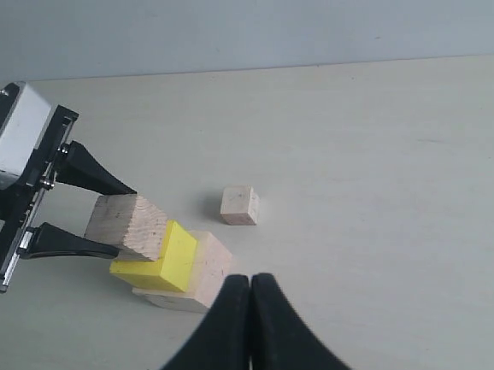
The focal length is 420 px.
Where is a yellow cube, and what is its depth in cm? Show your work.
Pixel: (167, 273)
Opposite edges: (135, 286), (197, 241)
Size in pixels = √((197 − 135)² + (286 − 241)²) = 77 px
Real size ≈ 8.2 cm
Distance = focal length × real size ÷ size in pixels = 420 × 8.2 ÷ 77 = 44.7 cm
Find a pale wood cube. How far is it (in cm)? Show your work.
Pixel: (127, 222)
Opposite edges: (90, 217), (163, 235)
Size in pixels = √((163 − 90)² + (235 − 217)²) = 75 px
Real size ≈ 7.0 cm
Distance = focal length × real size ÷ size in pixels = 420 × 7.0 ÷ 75 = 39.2 cm
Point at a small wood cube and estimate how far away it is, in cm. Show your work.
Pixel: (239, 209)
Opposite edges: (240, 185), (240, 224)
Size in pixels = 224 − 185 = 39 px
Real size ≈ 5.1 cm
Distance = focal length × real size ÷ size in pixels = 420 × 5.1 ÷ 39 = 54.9 cm
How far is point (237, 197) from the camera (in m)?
0.545
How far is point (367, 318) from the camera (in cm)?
46.1
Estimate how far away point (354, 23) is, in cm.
58.1
